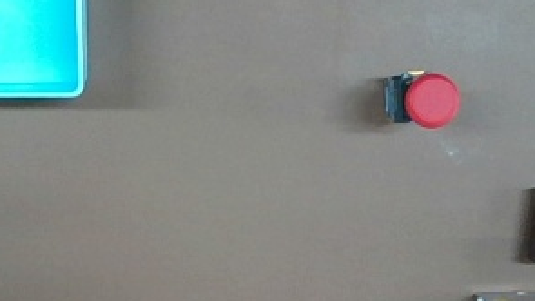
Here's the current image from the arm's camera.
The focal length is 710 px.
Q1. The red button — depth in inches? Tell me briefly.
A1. The camera is 19.5 in from the red button.

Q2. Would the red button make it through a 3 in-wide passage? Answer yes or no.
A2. yes

